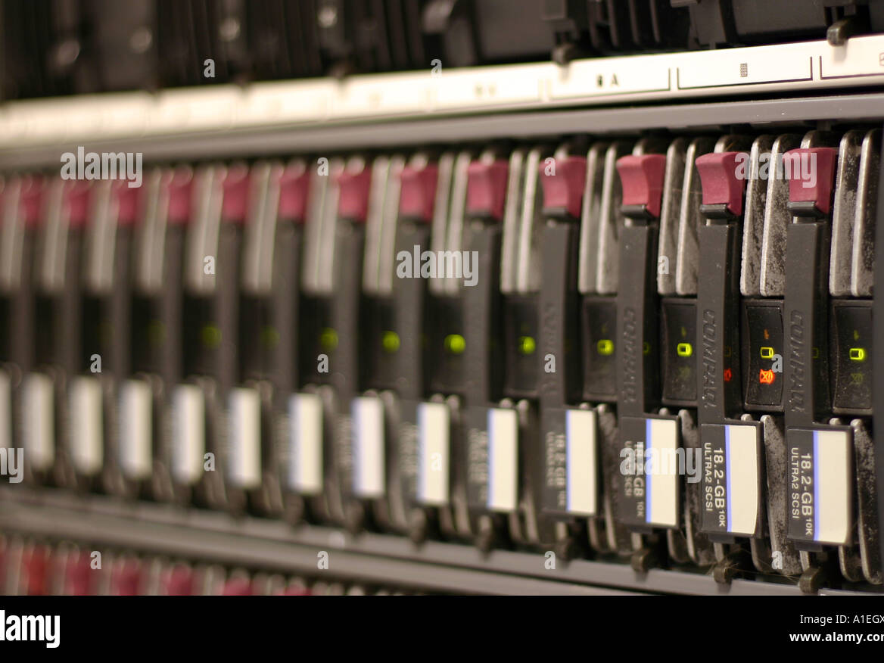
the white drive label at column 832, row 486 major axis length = 3.0cm.
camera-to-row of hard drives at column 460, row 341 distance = 51.1cm.
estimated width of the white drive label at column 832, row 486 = 1.0cm.
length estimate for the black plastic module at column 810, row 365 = 11.8cm.
